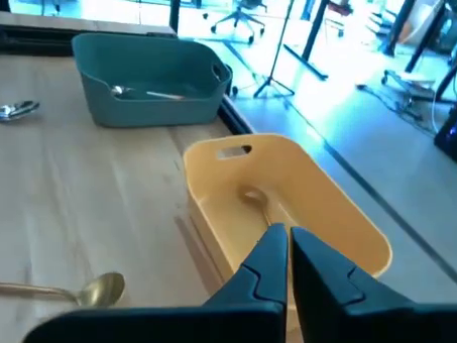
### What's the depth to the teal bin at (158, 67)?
54.5cm.

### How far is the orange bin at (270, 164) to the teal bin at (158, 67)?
28.4cm.

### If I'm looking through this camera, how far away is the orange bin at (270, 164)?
41.5cm.

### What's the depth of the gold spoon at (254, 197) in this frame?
41.0cm.

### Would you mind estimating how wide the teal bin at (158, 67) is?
20.5cm.

